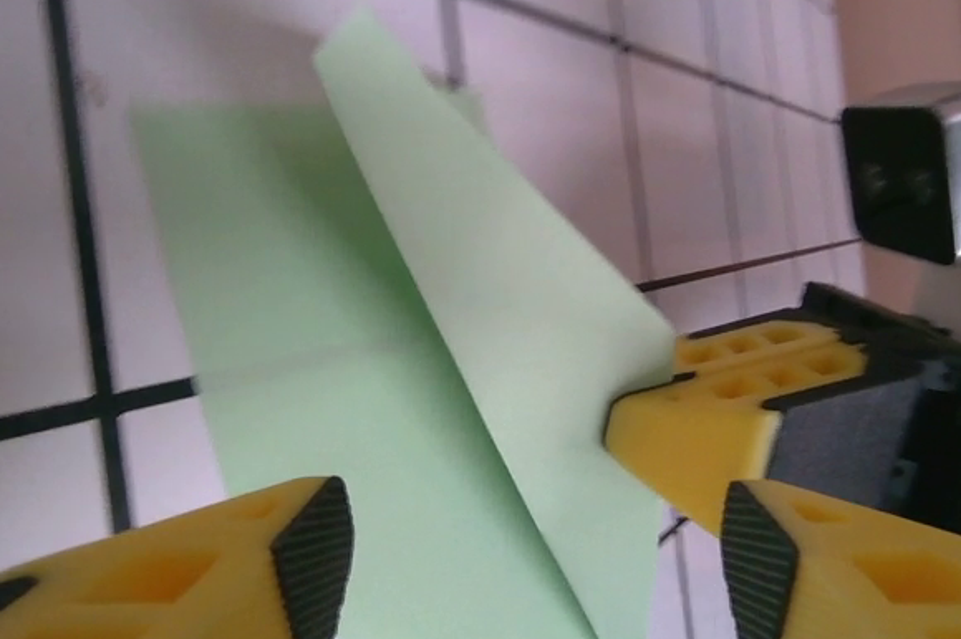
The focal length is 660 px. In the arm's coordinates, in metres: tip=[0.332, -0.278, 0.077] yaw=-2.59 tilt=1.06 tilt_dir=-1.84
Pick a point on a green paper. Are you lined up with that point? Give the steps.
Green paper: pixel (547, 331)
Spot straight below the gripper: (268, 469)
Gap right in the image ≈ 0.044 m
Gap up in the image ≈ 0.030 m
Image right, in the arm's axes = (cos(yaw), sin(yaw)) = (cos(-2.59), sin(-2.59)) = (-0.852, -0.524)
Image up, in the arm's axes = (-sin(yaw), cos(yaw)) = (0.524, -0.852)
Move = gap right × image right + gap up × image up = 0.044 × (-0.852, -0.524) + 0.030 × (0.524, -0.852) = (-0.022, -0.049) m
Goal = tip + move = (0.332, -0.278) + (-0.022, -0.049) = (0.310, -0.327) m
Distance to move = √((-0.022)² + (-0.049)²) = 0.054 m
Lined up (within 0.02 m)? 0.054 ≥ 0.02, so no
